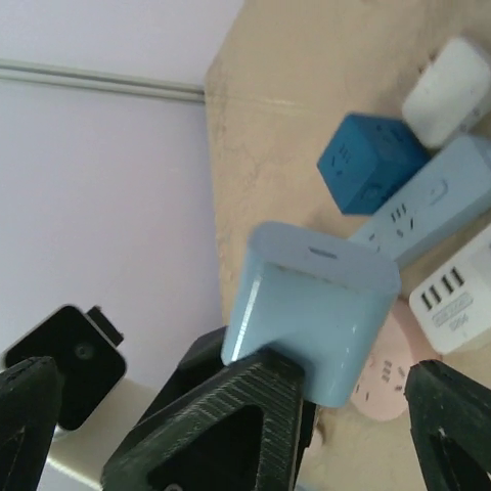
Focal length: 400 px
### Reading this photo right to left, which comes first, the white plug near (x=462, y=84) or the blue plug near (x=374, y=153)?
the white plug

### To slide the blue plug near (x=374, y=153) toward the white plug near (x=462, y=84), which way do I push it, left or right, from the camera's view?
right

